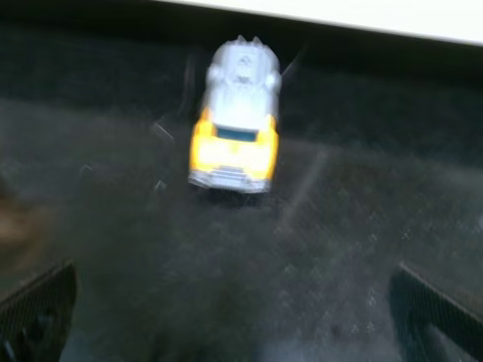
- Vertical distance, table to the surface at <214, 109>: 6.0 cm.
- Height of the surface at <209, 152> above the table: 4.3 cm.
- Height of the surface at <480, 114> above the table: 0.0 cm.
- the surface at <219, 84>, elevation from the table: 6.5 cm.
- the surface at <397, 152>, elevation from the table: 0.0 cm.
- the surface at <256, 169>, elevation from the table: 3.8 cm.
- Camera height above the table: 23.1 cm.
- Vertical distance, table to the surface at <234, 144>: 4.7 cm.
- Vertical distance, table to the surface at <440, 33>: 8.7 cm.
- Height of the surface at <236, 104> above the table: 6.5 cm.
